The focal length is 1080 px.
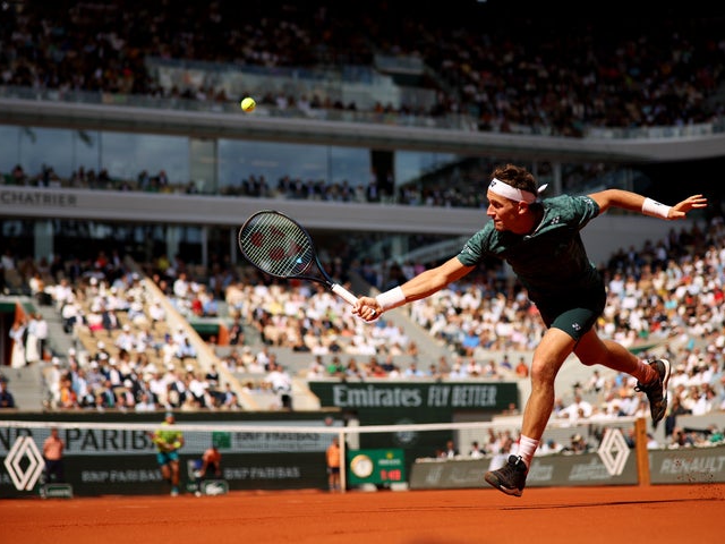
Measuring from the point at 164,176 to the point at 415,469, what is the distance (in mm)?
18075

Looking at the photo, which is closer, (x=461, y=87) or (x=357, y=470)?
(x=357, y=470)

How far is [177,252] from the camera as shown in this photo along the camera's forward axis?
126 ft

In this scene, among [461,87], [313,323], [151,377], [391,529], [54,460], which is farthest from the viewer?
[461,87]

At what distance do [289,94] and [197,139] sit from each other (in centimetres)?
412

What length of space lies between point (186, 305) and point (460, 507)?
24966mm

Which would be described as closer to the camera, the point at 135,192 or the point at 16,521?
the point at 16,521

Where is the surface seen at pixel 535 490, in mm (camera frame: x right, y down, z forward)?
(3090, 3901, 19207)

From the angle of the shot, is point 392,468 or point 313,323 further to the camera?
point 313,323

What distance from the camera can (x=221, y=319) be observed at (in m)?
33.8

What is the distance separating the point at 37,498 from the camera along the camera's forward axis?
2061 centimetres

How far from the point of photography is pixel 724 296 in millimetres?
30912

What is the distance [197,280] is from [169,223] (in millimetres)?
3019

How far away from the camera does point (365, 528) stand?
7.09 meters

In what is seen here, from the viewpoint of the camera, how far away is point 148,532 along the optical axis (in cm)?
734

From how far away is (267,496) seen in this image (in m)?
20.4

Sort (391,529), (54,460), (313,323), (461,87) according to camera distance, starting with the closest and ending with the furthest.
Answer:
(391,529) → (54,460) → (313,323) → (461,87)

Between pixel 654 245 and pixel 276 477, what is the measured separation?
24530 millimetres

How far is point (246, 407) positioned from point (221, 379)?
1.53m

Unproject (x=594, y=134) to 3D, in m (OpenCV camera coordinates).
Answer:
(9.52, -5.66, 44.08)

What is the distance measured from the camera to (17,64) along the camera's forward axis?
37.1 metres

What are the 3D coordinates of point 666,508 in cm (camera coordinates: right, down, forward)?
(229, 178, 806)

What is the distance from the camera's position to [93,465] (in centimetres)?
2244
